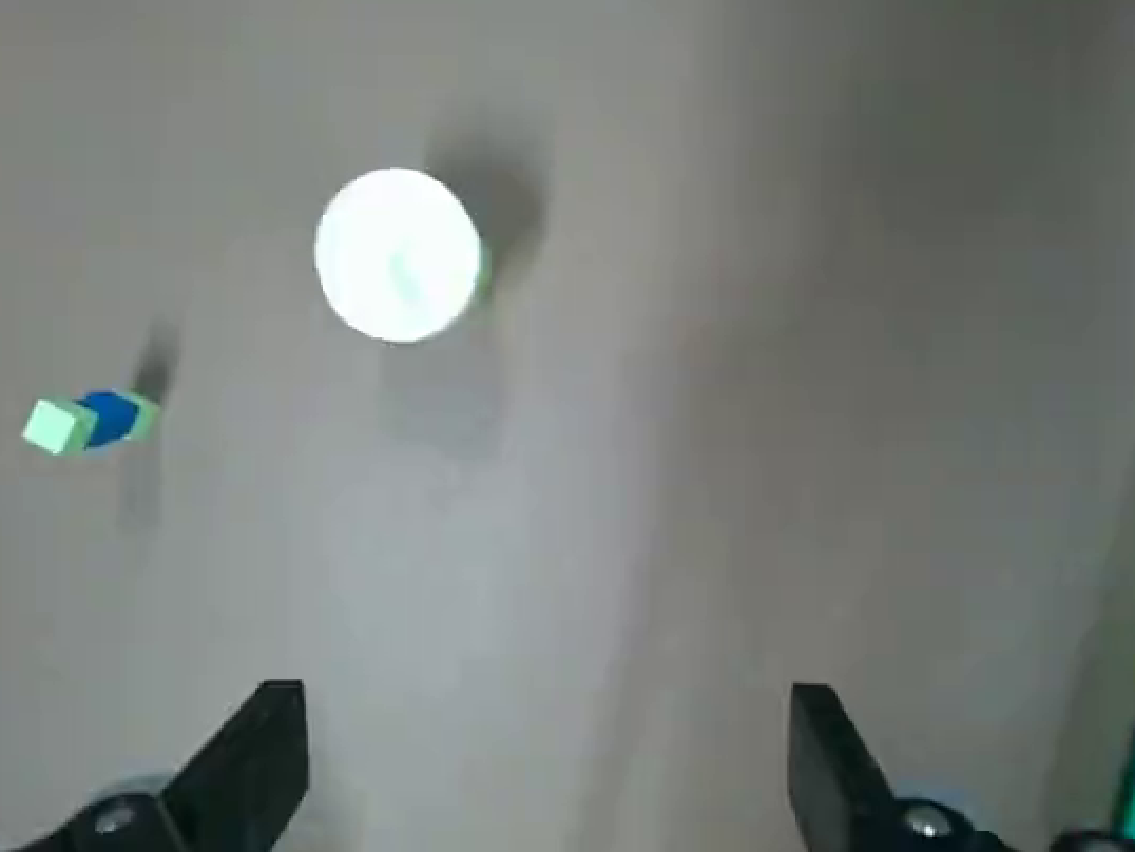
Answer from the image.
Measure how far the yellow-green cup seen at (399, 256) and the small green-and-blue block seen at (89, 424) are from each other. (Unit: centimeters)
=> My estimate is 19.2 centimetres.
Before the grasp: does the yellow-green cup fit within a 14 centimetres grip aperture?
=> yes
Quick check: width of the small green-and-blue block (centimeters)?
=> It measures about 2.9 centimetres.
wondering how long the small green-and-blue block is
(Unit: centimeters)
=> Around 7.4 centimetres, longest side.
